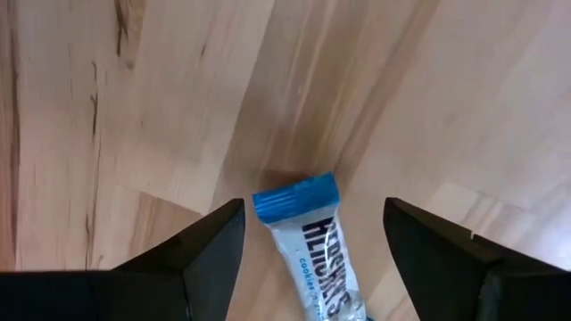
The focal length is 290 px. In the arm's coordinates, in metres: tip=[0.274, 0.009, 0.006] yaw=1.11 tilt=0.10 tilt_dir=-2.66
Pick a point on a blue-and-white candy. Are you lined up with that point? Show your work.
Blue-and-white candy: at (311, 242)
Spot straight below the gripper: (319, 201)
Gap right in the image ≈ -0.003 m
Gap up in the image ≈ -0.016 m
Image right, in the arm's axes = (cos(yaw), sin(yaw)) = (cos(1.11), sin(1.11)) = (0.445, 0.896)
Image up, in the arm's axes = (-sin(yaw), cos(yaw)) = (-0.896, 0.445)
Move = gap right × image right + gap up × image up = -0.003 × (0.445, 0.896) + (-0.016) × (-0.896, 0.445) = (0.013, -0.010) m
Target = tip + move = (0.274, 0.009) + (0.013, -0.010) = (0.287, -0.001) m
Length of the move = √(0.013² + (-0.010)²) = 0.016 m
Lined up (within 0.02 m)? 0.016 < 0.02, so yes
